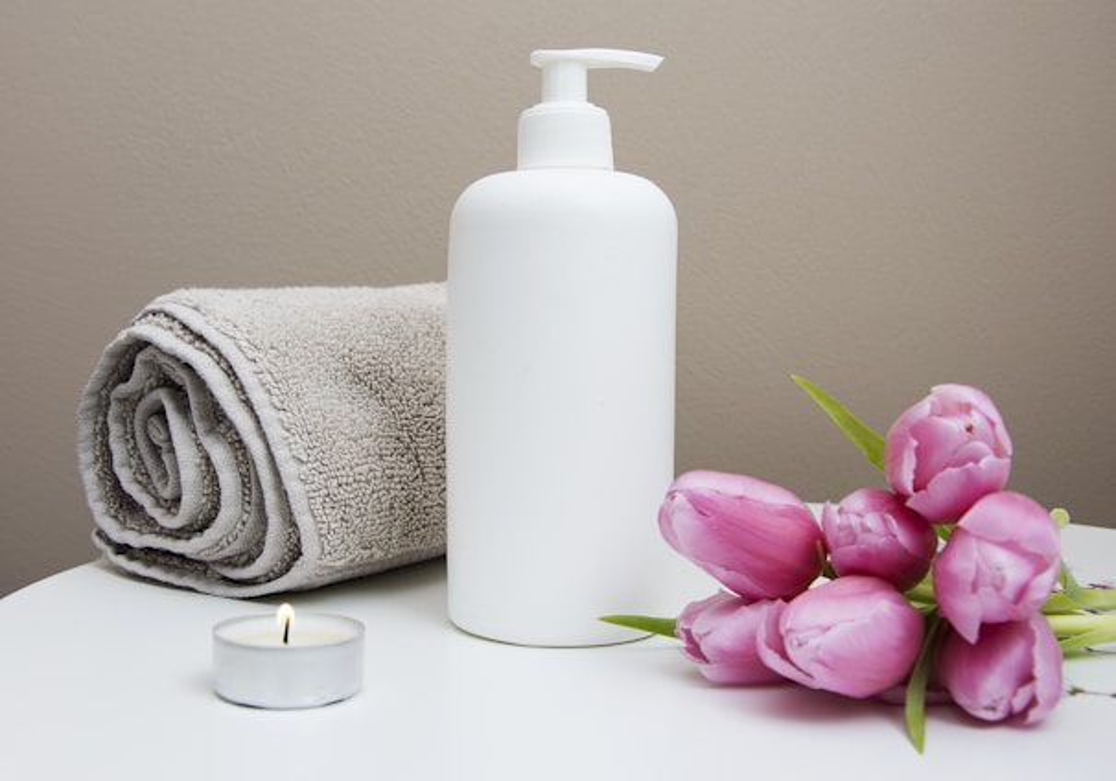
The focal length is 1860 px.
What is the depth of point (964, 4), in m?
0.868
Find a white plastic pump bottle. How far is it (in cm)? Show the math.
Pixel: (562, 376)
Edge pixels: (551, 641), (573, 50)
Size in pixels = √((573 - 551)² + (641 - 50)²) = 591 px
Physical size ≈ 18.7 cm
Distance = focal length · physical size / size in pixels = 1860 · 18.7 / 591 = 58.9 cm
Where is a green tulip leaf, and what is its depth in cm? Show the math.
Pixel: (921, 684)
Edge pixels: (916, 750), (934, 610)
Size in pixels = √((934 - 916)² + (750 - 610)²) = 141 px
Physical size ≈ 3.8 cm
Distance = focal length · physical size / size in pixels = 1860 · 3.8 / 141 = 50.1 cm
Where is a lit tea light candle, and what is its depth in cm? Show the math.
Pixel: (288, 660)
Edge pixels: (214, 662), (363, 656)
Size in pixels = √((363 - 214)² + (662 - 656)²) = 149 px
Physical size ≈ 4.3 cm
Distance = focal length · physical size / size in pixels = 1860 · 4.3 / 149 = 53.7 cm
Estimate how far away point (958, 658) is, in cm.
51.6
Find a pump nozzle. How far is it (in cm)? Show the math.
Pixel: (571, 109)
Edge pixels: (540, 166), (606, 48)
Size in pixels = √((606 - 540)² + (166 - 48)²) = 135 px
Physical size ≈ 4.3 cm
Distance = focal length · physical size / size in pixels = 1860 · 4.3 / 135 = 59.2 cm
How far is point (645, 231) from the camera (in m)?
0.590
